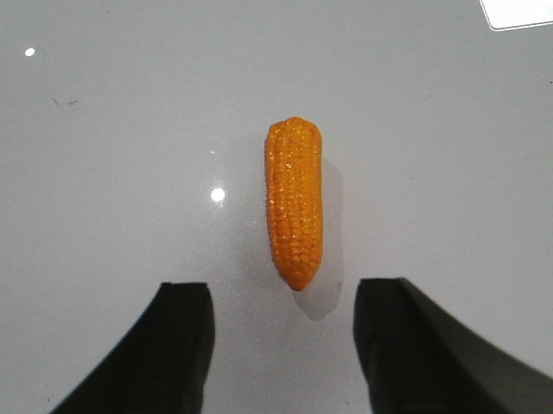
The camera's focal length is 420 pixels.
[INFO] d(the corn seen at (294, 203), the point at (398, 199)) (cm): 9
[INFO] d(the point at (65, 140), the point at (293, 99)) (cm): 23
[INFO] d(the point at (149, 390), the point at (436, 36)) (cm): 42
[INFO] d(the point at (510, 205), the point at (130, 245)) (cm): 30
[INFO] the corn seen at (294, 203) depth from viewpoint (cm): 30
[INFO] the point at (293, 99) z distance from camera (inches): 16
